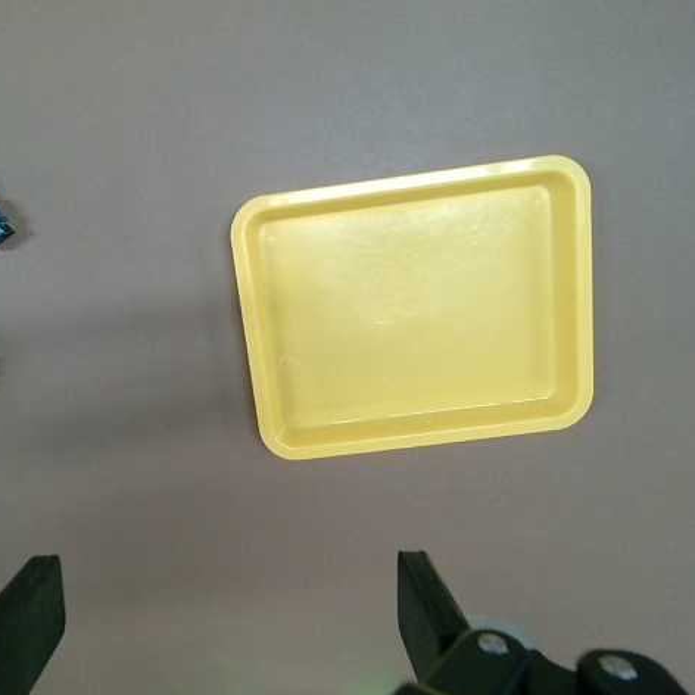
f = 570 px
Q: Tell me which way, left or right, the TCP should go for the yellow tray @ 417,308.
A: Right
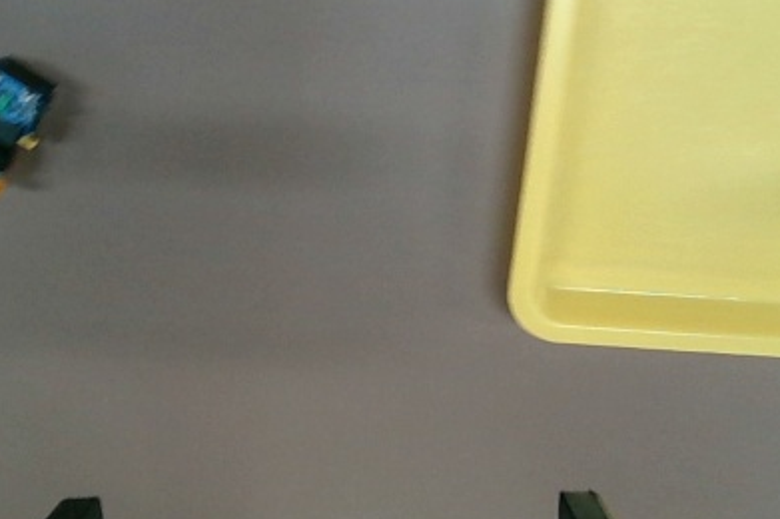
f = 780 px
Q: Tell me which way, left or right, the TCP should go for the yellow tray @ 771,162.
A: Right
